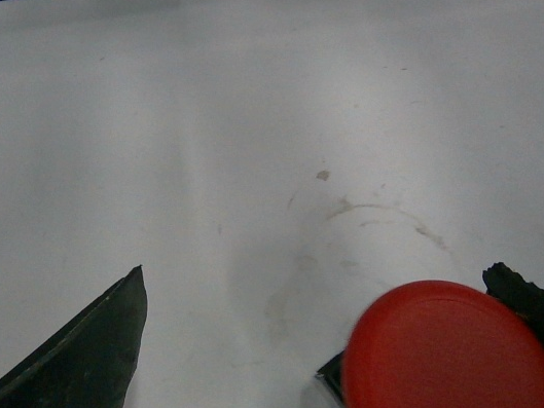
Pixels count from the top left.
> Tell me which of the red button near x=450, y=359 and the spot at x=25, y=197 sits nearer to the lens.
The red button near x=450, y=359.
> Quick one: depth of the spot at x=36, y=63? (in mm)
225 millimeters.
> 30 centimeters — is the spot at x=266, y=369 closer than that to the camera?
Yep.
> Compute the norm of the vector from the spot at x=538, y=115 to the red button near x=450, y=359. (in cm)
16.8 centimeters.
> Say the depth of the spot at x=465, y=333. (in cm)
7.6 centimeters.
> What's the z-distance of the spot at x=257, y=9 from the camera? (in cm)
24.2 centimeters.
